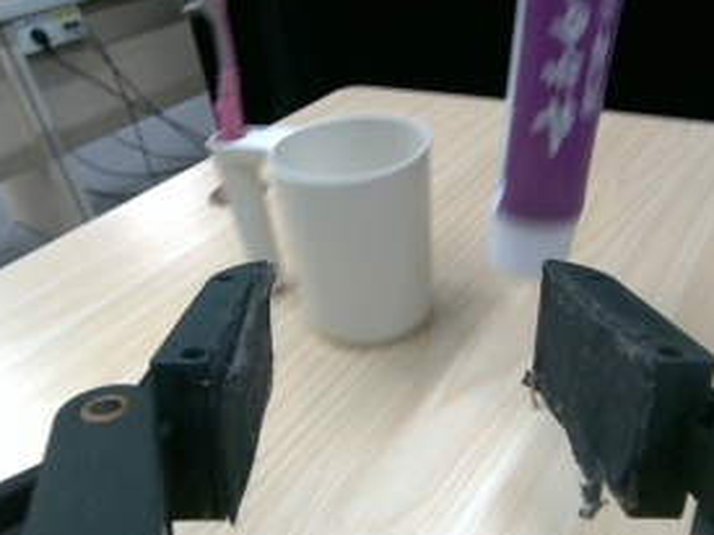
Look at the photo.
Q1. i need the depth for the white cup @ <354, 227>
A1. Around 24.4 centimeters.

Q2. Looking at this photo, would you say the pink toothbrush @ <229, 102> is nearer to the camera than the purple toothpaste tube @ <562, 94>?
A2. Nope.

Q3. Can you tell if the spot at <281, 458> is more than 10 centimeters away from the camera?
A3. Yep.

Q4. Need the farther of the spot at <1, 180> and the spot at <344, 312> from the camera.
A4. The spot at <1, 180> is further away.

Q5. is the spot at <460, 125> more distant from the lens than the spot at <530, 268>
A5. Yep.

